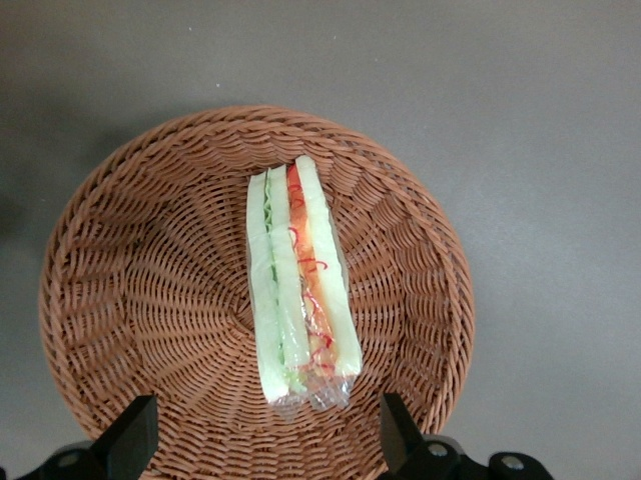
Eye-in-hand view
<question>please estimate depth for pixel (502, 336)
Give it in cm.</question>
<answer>31.9 cm</answer>
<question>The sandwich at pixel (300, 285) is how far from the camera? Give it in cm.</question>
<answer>20.5 cm</answer>
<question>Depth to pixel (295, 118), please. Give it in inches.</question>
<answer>9.2 in</answer>
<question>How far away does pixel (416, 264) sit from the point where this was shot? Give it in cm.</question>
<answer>27.4 cm</answer>
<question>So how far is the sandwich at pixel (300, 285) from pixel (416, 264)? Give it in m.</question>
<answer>0.104 m</answer>
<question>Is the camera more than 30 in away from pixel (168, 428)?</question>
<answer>no</answer>
